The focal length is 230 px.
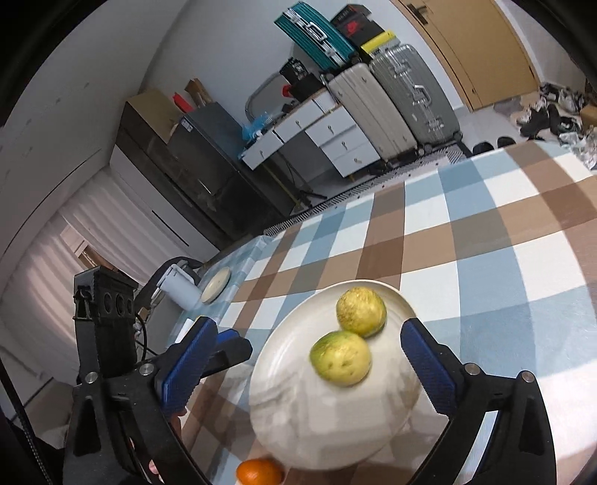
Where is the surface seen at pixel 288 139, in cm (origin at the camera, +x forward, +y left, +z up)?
(158.6, 16.0, 91.3)

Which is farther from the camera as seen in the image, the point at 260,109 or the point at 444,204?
the point at 260,109

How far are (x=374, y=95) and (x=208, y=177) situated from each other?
1.702m

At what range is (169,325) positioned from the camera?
1123 millimetres

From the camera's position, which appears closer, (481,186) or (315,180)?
(481,186)

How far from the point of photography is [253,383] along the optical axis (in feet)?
0.766

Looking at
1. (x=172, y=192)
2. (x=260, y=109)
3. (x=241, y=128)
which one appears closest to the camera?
(x=260, y=109)

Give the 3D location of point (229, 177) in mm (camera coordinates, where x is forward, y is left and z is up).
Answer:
(1969, 750, 761)

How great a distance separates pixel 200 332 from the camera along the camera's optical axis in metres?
0.092

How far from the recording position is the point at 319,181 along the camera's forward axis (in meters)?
2.252

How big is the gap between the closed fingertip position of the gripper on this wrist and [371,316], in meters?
0.078

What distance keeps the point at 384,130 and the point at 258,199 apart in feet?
4.217

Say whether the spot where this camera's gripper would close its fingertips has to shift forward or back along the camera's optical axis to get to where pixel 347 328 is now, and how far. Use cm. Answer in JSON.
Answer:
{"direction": "forward", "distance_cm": 6.8}

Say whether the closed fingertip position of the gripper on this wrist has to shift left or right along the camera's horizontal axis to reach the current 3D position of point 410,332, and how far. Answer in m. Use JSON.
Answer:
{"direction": "right", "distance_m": 0.048}

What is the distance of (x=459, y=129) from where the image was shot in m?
1.106

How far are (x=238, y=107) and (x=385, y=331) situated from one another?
2470 mm

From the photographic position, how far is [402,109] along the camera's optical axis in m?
1.171

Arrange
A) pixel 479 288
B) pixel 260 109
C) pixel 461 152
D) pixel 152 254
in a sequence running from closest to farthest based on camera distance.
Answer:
pixel 479 288 < pixel 461 152 < pixel 260 109 < pixel 152 254

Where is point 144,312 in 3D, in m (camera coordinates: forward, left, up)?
(1.159, 1.048, -0.343)

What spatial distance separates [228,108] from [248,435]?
259.1 centimetres

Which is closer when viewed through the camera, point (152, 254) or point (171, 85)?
point (171, 85)

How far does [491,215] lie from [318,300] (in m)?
0.236

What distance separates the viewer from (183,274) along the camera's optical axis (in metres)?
1.131

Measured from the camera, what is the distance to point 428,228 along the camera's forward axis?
0.858 ft

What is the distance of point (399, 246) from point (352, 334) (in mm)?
148

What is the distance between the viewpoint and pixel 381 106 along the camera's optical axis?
3.973ft

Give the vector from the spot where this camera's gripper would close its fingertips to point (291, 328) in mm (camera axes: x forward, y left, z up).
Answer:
(149, 23, -51)
